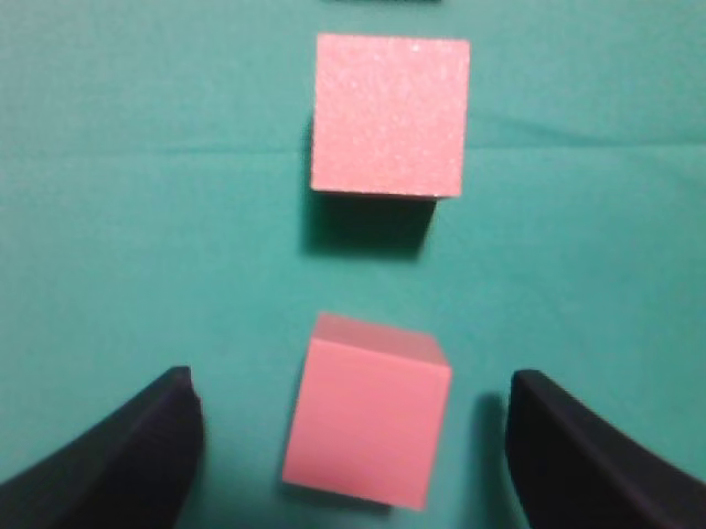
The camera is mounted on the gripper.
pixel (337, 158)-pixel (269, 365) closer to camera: pixel (337, 158)
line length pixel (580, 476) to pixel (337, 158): 0.071m
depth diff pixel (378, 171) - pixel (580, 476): 0.023m
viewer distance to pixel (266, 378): 0.139m
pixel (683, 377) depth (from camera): 0.139m
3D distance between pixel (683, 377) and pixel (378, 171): 0.097m
